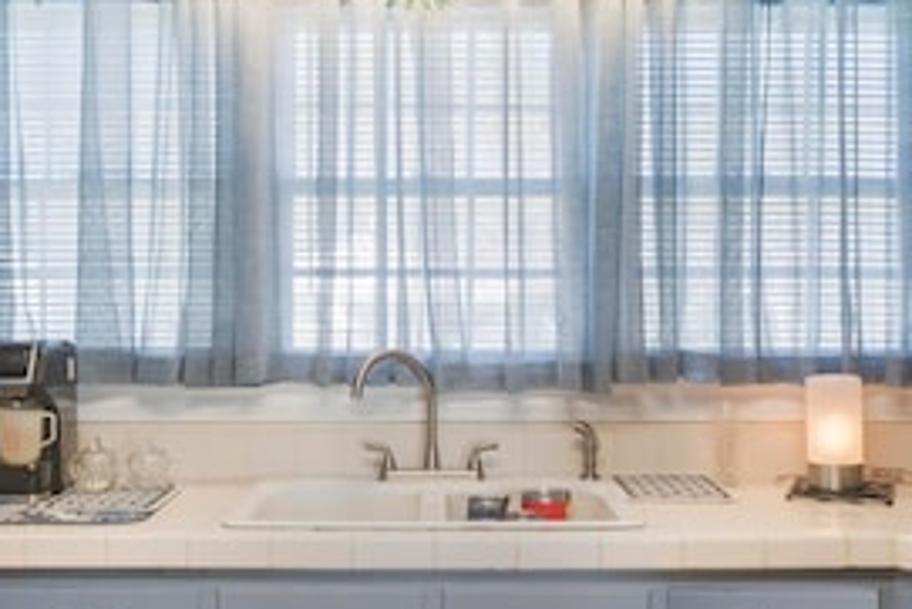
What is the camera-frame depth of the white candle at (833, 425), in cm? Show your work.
Edges: (833, 373), (833, 467)
Actual size across the line of sight ≈ 21.3 cm
Size in the image = 467 − 373 = 94 px
Focal length ≈ 1180 px
Distance from the camera = focal length × actual size ÷ size in the image = 1180 × 21.3 ÷ 94 = 267.4 cm
